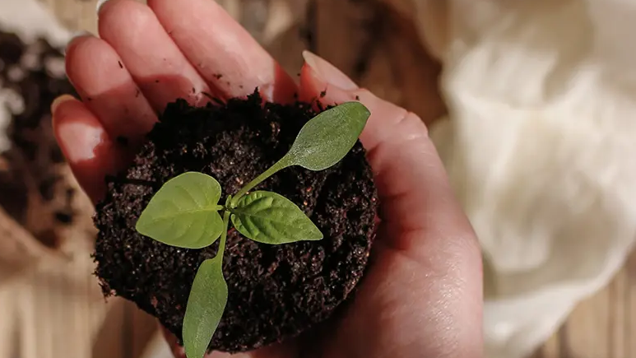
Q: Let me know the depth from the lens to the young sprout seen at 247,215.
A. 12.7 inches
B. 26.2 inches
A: A. 12.7 inches
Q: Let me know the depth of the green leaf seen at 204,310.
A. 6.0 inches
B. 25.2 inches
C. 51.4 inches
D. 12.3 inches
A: D. 12.3 inches
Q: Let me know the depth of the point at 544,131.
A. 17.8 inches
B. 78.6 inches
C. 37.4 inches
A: A. 17.8 inches
